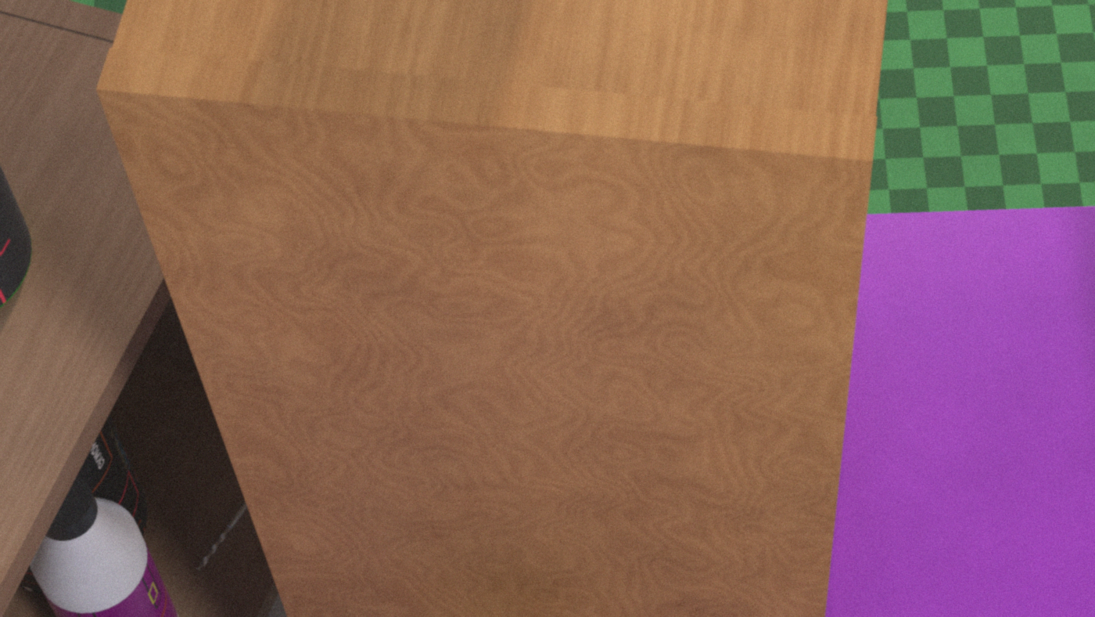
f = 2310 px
Taking depth into account, the bottle near column 98, row 561 and the surface at column 138, row 223 are 19.5 cm apart.
Measured point to point, the surface at column 998, row 481 and the surface at column 156, row 157 are 69.2 cm apart.
Depth comparison of the bottle near column 98, row 561 and the surface at column 156, row 157: the farther is the bottle near column 98, row 561.
